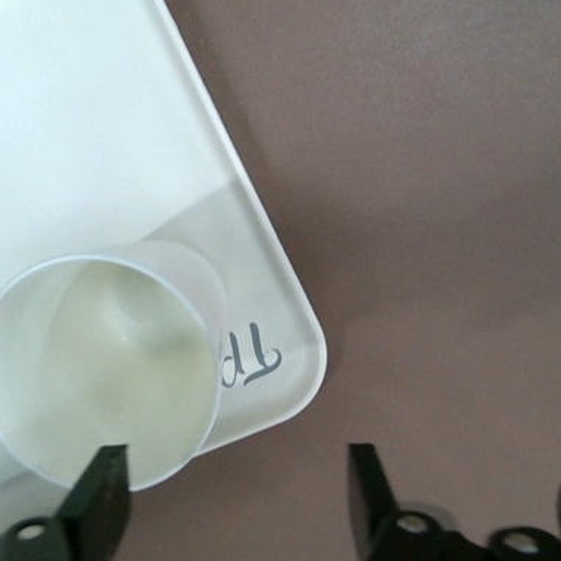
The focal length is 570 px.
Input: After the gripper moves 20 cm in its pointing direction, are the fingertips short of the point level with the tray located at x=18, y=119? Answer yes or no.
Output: no
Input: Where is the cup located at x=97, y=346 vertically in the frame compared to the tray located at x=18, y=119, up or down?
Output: down
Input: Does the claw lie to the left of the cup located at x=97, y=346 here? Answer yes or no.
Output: no
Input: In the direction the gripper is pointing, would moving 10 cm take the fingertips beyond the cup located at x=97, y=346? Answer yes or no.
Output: yes
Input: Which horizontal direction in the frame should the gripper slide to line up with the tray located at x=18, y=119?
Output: left
